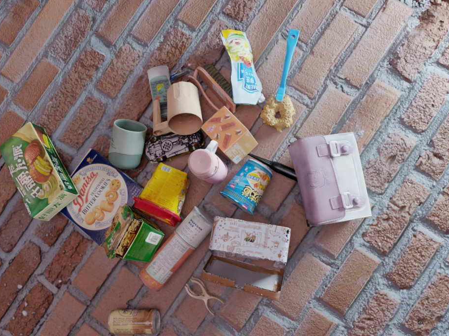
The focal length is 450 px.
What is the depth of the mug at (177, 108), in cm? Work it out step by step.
Edges: (180, 81), (180, 135)
Actual size ≈ 13.1 cm
Apparent size = 135 - 81 = 54 px
Depth = focal length · actual size / apparent size = 450 · 13.1 / 54 = 109.2 cm
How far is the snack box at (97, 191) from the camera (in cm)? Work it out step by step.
Edges: (118, 168), (75, 224)
Actual size ≈ 17.9 cm
Apparent size = √((118 - 75)² + (224 - 168)²) = 71 px
Depth = focal length · actual size / apparent size = 450 · 17.9 / 71 = 113.5 cm
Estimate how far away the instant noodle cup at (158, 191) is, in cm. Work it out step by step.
Edges: (176, 168), (154, 218)
Actual size ≈ 13.2 cm
Apparent size = √((176 - 154)² + (218 - 168)²) = 55 px
Depth = focal length · actual size / apparent size = 450 · 13.2 / 55 = 108.0 cm
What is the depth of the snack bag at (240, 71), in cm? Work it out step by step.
Edges: (232, 29), (250, 104)
Actual size ≈ 18.9 cm
Apparent size = √((250 - 232)² + (104 - 29)²) = 77 px
Depth = focal length · actual size / apparent size = 450 · 18.9 / 77 = 110.5 cm
